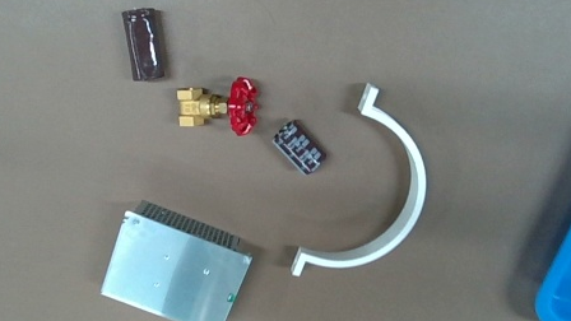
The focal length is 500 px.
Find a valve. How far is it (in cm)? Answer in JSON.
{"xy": [200, 106], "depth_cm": 45.2}
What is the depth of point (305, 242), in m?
0.512
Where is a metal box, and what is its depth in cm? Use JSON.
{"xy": [177, 268], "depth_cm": 49.0}
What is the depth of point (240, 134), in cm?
44.7
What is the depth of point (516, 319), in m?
0.521
